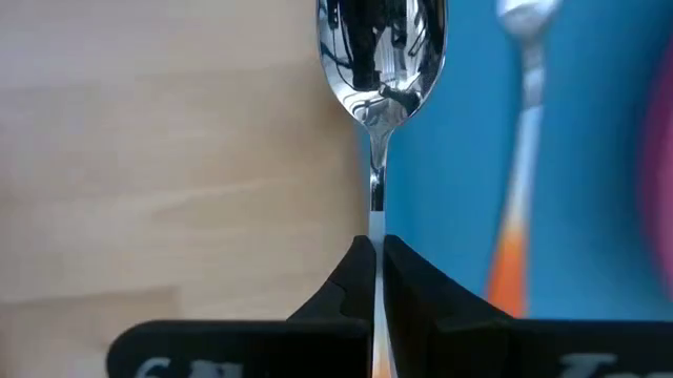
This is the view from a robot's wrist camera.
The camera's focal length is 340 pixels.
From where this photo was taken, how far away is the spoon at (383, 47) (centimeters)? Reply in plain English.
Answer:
The depth is 9.5 cm.
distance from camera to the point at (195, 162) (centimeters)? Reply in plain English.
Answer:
Depth: 15.4 cm.
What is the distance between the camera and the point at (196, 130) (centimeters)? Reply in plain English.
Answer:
It's 15.1 cm away.
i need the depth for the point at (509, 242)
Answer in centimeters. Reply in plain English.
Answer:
Its depth is about 17.3 cm.
